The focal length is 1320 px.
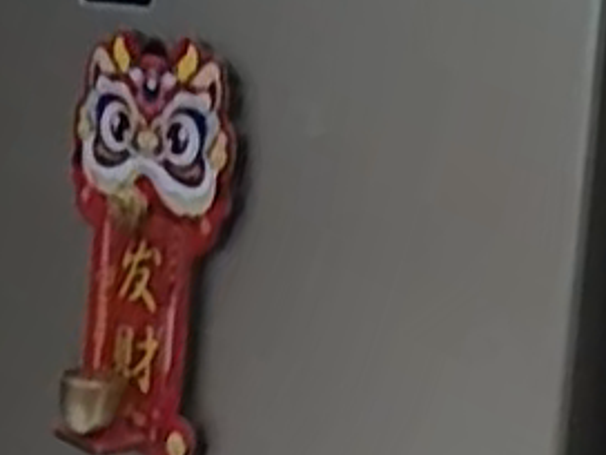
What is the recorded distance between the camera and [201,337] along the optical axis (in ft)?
1.740

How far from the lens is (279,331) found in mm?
562

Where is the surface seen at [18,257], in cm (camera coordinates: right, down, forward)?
(-15.4, 1.6, 71.6)

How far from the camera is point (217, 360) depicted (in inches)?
21.07

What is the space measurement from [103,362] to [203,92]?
0.427ft

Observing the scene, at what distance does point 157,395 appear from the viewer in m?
0.546

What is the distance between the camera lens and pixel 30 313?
2.405 feet

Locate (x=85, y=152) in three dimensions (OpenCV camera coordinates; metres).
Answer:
(-0.093, -0.032, 0.566)

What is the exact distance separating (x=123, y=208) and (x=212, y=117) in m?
0.054

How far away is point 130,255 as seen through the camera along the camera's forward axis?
1.783 ft

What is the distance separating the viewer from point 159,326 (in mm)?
543

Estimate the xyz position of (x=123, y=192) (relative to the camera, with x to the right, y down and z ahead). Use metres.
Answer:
(-0.073, -0.014, 0.535)

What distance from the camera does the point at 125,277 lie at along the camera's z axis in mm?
548

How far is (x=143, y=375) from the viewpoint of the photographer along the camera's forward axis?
0.549m

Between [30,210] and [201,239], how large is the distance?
0.739 feet
